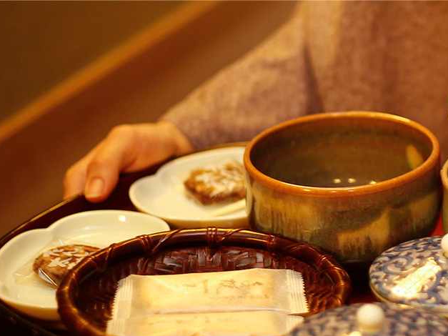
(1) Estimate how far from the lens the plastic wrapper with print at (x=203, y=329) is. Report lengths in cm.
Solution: ~54.2cm
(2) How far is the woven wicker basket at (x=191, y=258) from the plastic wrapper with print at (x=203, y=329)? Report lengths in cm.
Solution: ~10.2cm
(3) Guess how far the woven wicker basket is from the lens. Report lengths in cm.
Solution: ~63.5cm
